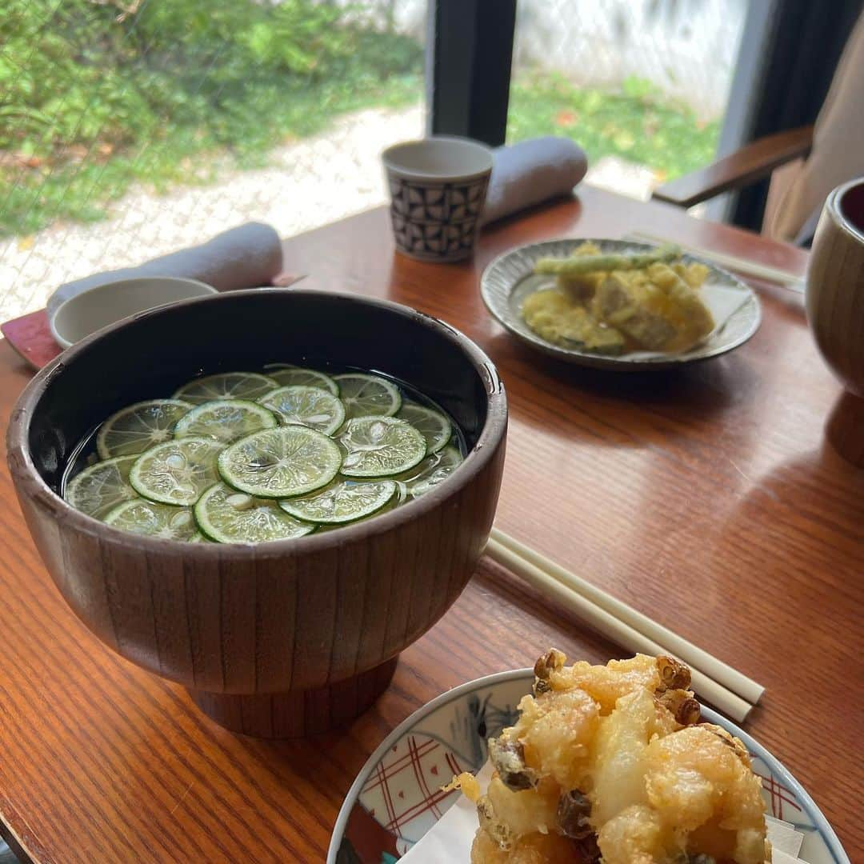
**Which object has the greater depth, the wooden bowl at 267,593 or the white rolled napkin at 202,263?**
white rolled napkin

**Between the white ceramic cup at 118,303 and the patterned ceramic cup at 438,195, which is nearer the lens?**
white ceramic cup

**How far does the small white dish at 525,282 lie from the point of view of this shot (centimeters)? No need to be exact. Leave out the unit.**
75

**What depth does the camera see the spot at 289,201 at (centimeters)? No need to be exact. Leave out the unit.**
105

